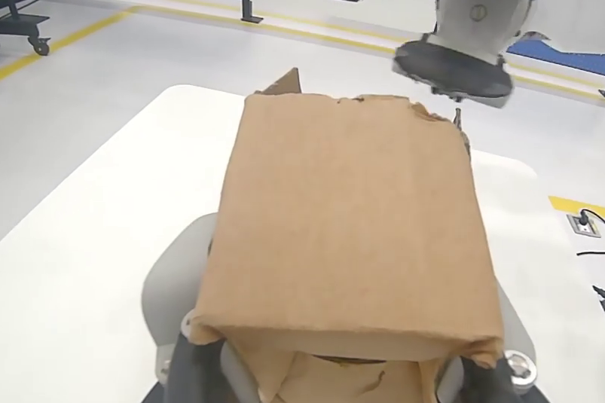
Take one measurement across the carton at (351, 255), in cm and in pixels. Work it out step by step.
True span: about 7.0 cm
Endpoints: (213, 233), (495, 279)
Span in pixels = sqrt((495 - 213)^2 + (279 - 233)^2) = 286 px
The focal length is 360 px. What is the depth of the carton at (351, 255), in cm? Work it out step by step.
Depth = focal length * true span / span in pixels = 360 * 7.0 / 286 = 8.8 cm
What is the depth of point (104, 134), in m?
1.451
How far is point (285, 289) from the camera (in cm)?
8.1
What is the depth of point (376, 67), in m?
2.454
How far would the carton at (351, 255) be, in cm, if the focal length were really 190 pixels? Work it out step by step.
Depth = focal length * true span / span in pixels = 190 * 7.0 / 286 = 4.7 cm
